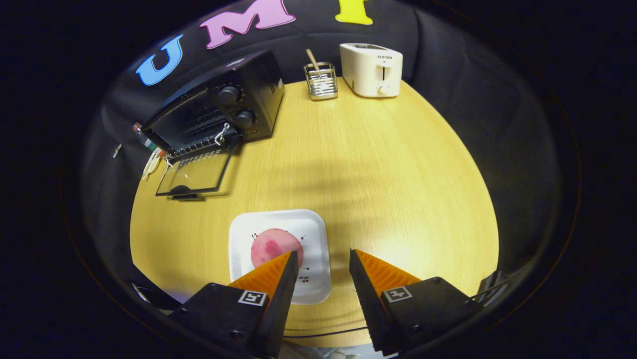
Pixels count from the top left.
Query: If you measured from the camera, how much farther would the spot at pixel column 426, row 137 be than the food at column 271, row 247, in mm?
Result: The spot at pixel column 426, row 137 is farther by 75 mm.
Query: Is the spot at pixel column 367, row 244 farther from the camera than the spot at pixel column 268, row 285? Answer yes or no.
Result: Yes.
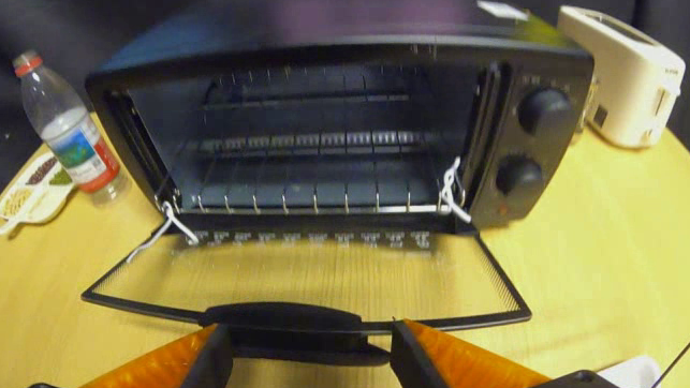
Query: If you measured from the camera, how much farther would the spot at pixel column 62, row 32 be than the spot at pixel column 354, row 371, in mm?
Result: The spot at pixel column 62, row 32 is farther by 232 mm.
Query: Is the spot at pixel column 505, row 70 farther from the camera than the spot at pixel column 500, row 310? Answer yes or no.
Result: No.
